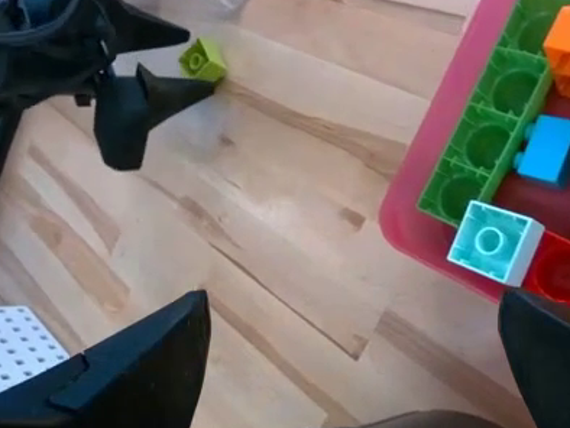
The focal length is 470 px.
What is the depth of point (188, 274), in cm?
41.4
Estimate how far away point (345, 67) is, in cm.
34.7
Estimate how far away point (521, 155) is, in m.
0.244
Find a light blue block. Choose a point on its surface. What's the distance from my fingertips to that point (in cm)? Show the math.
Where the fingertips would meet: pixel (365, 318), depth ≈ 10.9 cm
Light blue block: pixel (499, 233), depth ≈ 21.7 cm
Ahead = object depth - fingertip depth = 21.7 - 10.9 = 10.8 cm
Right of the fingertips ≈ 7.2 cm
Down from the fingertips ≈ -2.1 cm
Straight-line distance = √(ahead² + right² + down²) = √(10.8² + 7.2² + (-2.1)²) = 13.1 cm
